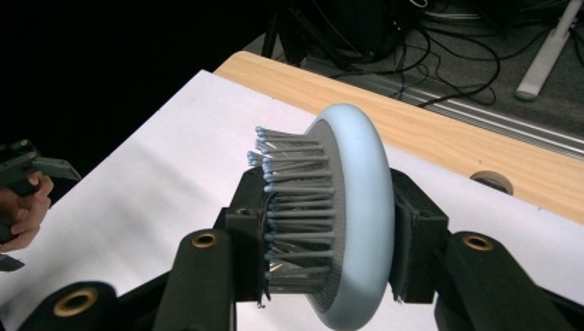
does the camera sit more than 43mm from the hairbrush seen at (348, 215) yes
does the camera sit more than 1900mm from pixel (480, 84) no
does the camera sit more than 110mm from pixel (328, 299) no
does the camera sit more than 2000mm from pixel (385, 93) no
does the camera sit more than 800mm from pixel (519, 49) yes
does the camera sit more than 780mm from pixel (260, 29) yes
